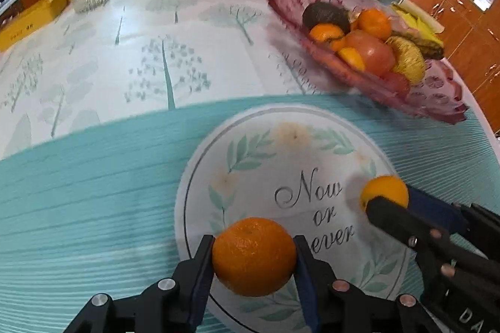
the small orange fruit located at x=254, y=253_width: 3.8 centimeters
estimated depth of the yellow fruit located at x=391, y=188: 12.5 centimeters
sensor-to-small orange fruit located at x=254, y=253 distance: 9.5 centimeters
